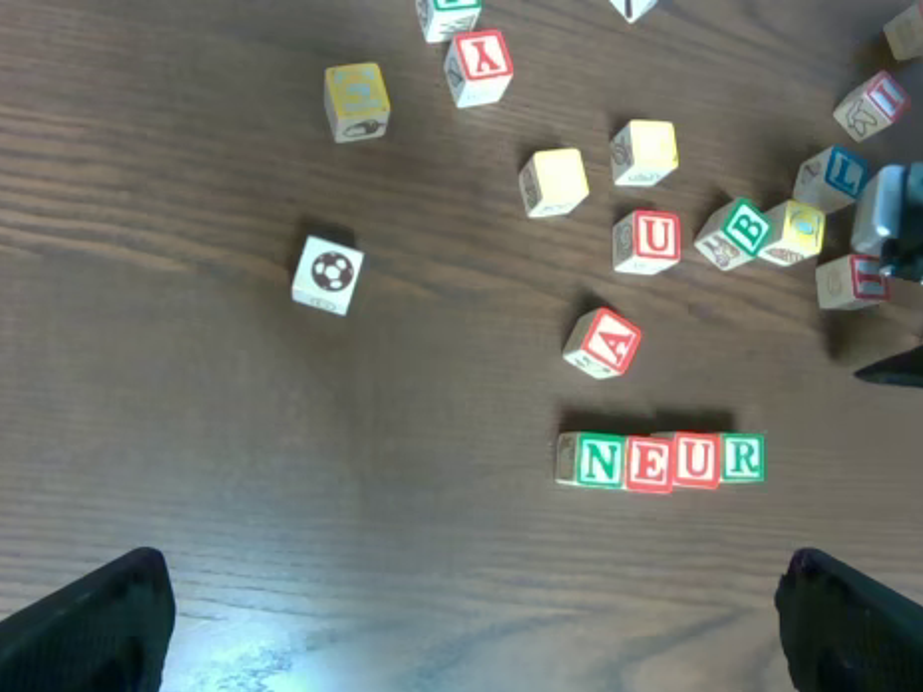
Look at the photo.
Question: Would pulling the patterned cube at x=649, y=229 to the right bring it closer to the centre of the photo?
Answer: No.

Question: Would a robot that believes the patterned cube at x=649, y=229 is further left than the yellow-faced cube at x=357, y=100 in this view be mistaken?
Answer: Yes.

